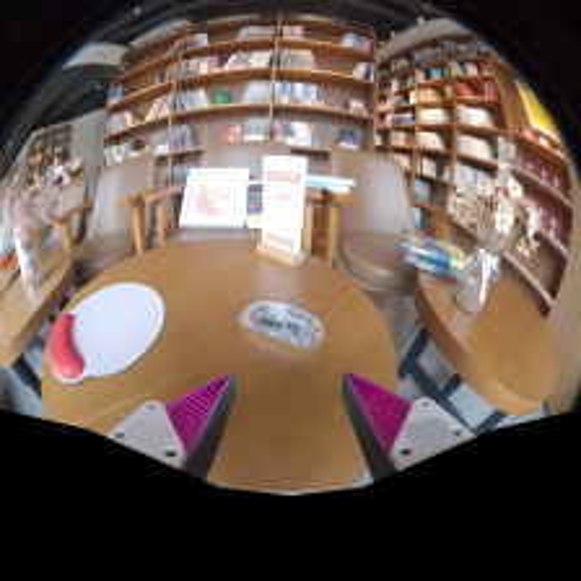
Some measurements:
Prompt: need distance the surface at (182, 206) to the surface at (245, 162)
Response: 14.2 inches

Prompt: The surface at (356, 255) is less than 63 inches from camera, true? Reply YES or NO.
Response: YES

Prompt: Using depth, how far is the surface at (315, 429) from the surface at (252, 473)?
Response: 3.1 inches

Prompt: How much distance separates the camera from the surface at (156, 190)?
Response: 29.1 inches

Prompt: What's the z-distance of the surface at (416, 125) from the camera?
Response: 78.4 inches

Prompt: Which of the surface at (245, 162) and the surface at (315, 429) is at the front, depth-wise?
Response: the surface at (315, 429)

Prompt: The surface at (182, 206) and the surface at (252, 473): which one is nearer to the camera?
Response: the surface at (252, 473)

